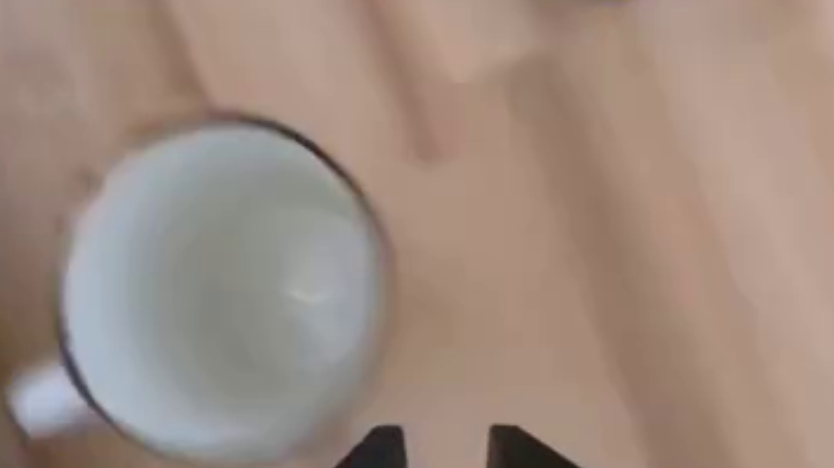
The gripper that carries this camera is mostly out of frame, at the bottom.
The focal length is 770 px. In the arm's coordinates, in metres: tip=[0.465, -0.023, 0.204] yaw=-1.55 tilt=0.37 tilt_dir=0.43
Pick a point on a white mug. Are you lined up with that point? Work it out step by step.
White mug: at (225, 204)
Where the gripper would land: (490, 355)
Gap right in the picture ≈ -0.073 m
Gap up in the picture ≈ 0.050 m
Picture right, in the arm's axes = (cos(yaw), sin(yaw)) = (cos(-1.55), sin(-1.55)) = (0.021, -1.000)
Picture up, in the arm's axes = (-sin(yaw), cos(yaw)) = (1.000, 0.021)
Move = gap right × picture right + gap up × picture up = -0.073 × (0.021, -1.000) + 0.050 × (1.000, 0.021) = (0.048, 0.074) m
New position = tip + move = (0.465, -0.023) + (0.048, 0.074) = (0.513, 0.051) m
Length of the move = √(0.048² + 0.074²) = 0.088 m
Lined up (within 0.02 m)? 0.088 ≥ 0.02, so no
